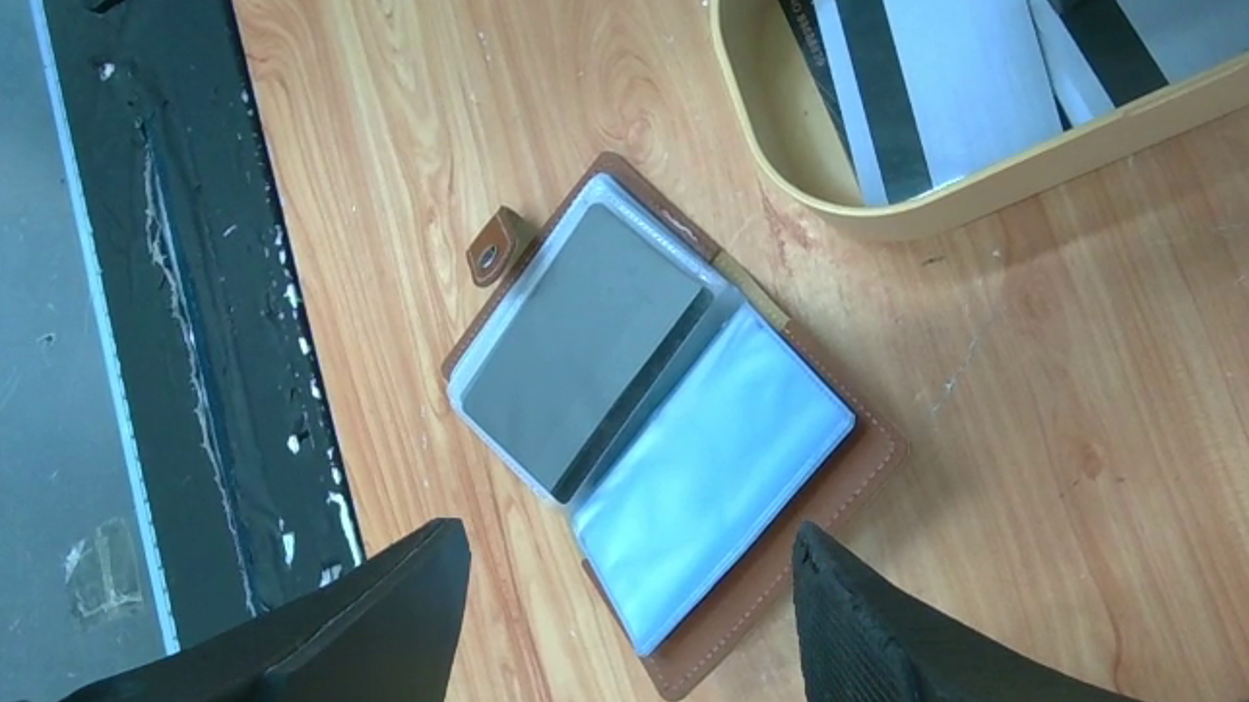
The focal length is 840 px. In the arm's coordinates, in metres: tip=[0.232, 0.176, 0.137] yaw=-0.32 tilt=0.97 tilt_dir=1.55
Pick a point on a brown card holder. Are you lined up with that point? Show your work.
Brown card holder: at (755, 582)
Spot straight below the gripper: (756, 516)
Offset right in the picture ≈ -0.002 m
Offset up in the picture ≈ -0.019 m
Picture right, in the arm's axes = (cos(yaw), sin(yaw)) = (cos(-0.32), sin(-0.32)) = (0.949, -0.315)
Picture up, in the arm's axes = (-sin(yaw), cos(yaw)) = (0.315, 0.949)
Move = offset right * picture right + offset up * picture up = -0.002 * (0.949, -0.315) + (-0.019) * (0.315, 0.949) = (-0.008, -0.017) m
Target = tip + move = (0.232, 0.176) + (-0.008, -0.017) = (0.224, 0.159) m
Distance to move = sqrt((-0.008)^2 + (-0.017)^2) = 0.019 m
Lined up (within 0.02 m)? 0.019 < 0.02, so yes
